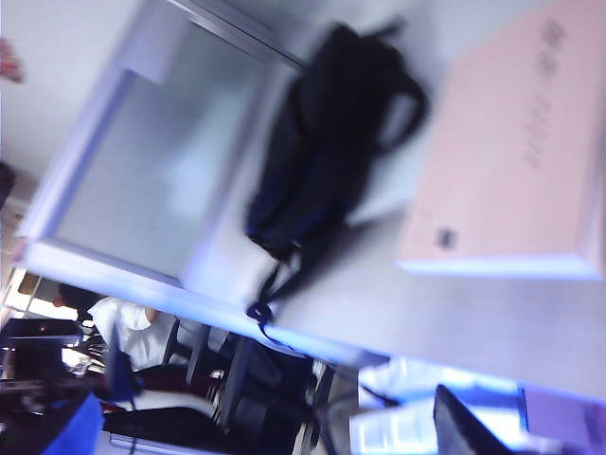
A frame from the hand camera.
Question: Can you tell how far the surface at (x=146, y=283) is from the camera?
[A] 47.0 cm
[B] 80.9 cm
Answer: B

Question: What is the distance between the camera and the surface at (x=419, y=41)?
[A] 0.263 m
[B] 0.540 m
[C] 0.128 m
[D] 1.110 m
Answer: B

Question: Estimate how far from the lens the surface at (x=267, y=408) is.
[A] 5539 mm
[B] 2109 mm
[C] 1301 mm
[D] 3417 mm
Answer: C

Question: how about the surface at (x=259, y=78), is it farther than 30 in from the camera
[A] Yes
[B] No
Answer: A

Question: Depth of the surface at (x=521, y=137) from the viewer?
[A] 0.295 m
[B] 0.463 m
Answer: A

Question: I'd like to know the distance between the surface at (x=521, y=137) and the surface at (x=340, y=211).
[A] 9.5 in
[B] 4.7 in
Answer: A

